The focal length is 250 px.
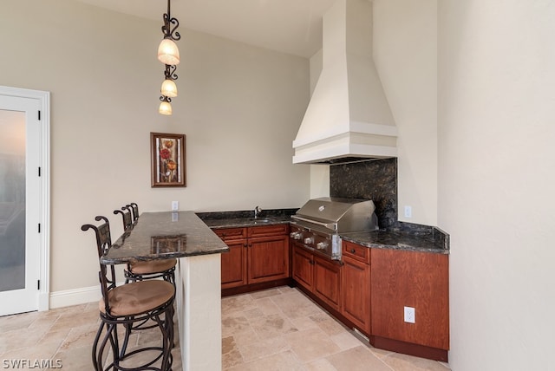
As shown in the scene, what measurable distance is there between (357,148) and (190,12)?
2555 millimetres

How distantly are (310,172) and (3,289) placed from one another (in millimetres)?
3954

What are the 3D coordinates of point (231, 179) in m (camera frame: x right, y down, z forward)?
(-0.67, -0.08, 3.64)

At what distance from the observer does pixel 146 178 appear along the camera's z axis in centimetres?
317

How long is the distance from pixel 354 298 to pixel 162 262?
1.75 m

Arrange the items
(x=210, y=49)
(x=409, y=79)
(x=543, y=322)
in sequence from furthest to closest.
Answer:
(x=210, y=49)
(x=409, y=79)
(x=543, y=322)

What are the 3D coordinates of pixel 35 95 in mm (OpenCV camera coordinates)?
(-2584, -957, 2691)

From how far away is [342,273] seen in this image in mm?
2400

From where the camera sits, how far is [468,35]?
1554 mm

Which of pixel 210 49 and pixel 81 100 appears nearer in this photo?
pixel 81 100

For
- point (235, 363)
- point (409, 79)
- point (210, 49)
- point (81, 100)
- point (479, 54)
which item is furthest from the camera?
point (210, 49)

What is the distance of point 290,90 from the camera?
13.2ft

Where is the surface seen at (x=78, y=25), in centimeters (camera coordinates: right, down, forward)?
(-226, -181, 286)

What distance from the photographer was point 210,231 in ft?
6.17

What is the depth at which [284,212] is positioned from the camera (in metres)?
3.99

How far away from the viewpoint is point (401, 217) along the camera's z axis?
2529mm

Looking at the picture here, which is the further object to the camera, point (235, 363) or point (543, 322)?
point (235, 363)

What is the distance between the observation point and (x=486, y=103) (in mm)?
1351

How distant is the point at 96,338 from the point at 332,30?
350 centimetres

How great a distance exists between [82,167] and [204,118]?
153 centimetres

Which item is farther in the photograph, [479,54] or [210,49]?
[210,49]

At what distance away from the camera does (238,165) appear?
12.1 feet

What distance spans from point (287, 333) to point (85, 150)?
2952 millimetres
